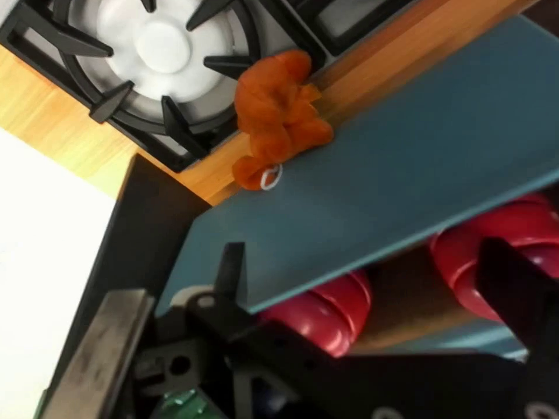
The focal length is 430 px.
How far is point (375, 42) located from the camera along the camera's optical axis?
25.5 centimetres

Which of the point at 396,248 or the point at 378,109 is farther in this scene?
the point at 378,109

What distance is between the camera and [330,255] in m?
0.177

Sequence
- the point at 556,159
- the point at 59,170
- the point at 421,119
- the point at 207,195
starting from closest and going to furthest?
the point at 556,159 → the point at 421,119 → the point at 207,195 → the point at 59,170

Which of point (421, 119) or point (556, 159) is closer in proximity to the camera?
point (556, 159)

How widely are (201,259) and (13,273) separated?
1.481m

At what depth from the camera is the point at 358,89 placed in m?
0.279

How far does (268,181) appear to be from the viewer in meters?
0.253

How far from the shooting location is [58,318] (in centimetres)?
165.8

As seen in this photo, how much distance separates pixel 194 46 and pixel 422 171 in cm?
15.2

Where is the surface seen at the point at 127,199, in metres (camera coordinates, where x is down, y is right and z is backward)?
(-0.007, -0.107, -0.303)

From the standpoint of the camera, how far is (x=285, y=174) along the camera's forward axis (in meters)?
0.251

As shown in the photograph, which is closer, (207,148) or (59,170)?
(207,148)

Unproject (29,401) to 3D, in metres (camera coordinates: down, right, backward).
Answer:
(0.984, -1.279, -2.232)

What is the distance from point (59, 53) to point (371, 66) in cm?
18.4

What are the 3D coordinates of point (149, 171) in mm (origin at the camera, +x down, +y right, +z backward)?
(-29, -99, -331)

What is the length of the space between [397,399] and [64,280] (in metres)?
1.606

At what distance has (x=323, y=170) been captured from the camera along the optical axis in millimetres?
225

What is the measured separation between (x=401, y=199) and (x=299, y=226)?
0.184 feet

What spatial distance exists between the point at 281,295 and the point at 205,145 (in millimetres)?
143

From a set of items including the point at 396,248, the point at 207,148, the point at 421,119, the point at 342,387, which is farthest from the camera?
the point at 207,148

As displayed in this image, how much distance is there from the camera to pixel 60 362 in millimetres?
220

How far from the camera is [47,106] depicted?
1.011ft
